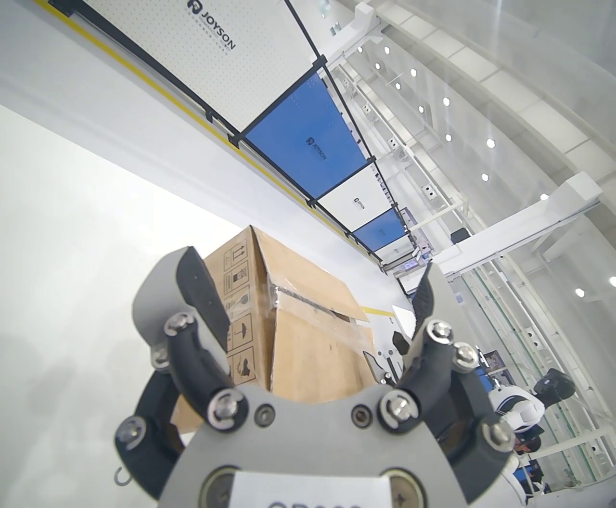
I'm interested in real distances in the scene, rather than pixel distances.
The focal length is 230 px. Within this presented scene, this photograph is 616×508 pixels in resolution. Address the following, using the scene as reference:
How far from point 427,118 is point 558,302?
7.93 metres

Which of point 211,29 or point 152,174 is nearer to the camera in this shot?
point 152,174

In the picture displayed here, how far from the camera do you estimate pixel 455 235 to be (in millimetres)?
7694

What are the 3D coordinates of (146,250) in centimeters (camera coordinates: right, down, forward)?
(-26.5, -0.6, 35.4)

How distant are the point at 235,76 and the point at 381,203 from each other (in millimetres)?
3100

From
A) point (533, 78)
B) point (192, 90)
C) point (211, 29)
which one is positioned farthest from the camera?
point (533, 78)

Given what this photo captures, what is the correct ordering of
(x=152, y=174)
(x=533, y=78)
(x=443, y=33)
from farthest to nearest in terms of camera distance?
1. (x=443, y=33)
2. (x=533, y=78)
3. (x=152, y=174)

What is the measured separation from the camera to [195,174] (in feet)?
5.42

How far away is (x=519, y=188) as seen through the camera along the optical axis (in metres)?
7.11

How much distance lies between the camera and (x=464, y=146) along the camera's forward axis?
7.66 m

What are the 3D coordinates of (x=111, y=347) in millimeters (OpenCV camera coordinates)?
(-242, 111, 261)

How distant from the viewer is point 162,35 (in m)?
1.52

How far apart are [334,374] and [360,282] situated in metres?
3.82

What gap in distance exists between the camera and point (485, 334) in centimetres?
782.2

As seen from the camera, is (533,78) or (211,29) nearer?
(211,29)

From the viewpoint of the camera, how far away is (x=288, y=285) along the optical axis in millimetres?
314

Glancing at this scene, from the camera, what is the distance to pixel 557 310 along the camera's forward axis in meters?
7.39

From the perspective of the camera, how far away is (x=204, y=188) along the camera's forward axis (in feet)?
5.47

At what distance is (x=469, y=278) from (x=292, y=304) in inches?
387.75

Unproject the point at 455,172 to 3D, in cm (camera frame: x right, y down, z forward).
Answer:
(498.4, -289.3, 794.1)

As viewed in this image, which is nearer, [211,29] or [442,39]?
[211,29]

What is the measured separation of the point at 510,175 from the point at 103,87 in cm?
985.0

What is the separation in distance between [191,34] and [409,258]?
692.3 centimetres
